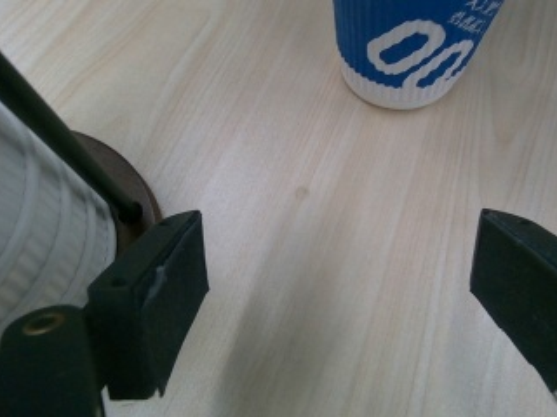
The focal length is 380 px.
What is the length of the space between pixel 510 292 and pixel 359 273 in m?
0.07

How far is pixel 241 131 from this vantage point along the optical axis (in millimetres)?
173

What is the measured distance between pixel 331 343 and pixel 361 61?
115 mm

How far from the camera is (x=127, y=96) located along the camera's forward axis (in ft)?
0.59

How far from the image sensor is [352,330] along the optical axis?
0.461 ft

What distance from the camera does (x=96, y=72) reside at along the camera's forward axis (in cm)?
18.4

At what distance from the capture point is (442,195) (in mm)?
162

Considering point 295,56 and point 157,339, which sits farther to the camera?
point 295,56

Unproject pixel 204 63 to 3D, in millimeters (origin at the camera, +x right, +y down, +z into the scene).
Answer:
(-36, -71, 187)

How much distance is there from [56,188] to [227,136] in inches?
3.15

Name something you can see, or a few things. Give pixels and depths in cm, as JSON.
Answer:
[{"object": "lone cup", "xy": [408, 47], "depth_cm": 14.0}]

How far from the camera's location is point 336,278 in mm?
148

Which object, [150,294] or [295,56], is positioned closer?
[150,294]

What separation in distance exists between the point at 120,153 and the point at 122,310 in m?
0.12

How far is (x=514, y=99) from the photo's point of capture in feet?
0.60

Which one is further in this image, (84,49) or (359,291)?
(84,49)

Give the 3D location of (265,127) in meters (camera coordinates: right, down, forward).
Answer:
(-0.006, -0.037, 0.174)

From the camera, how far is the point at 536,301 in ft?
0.23
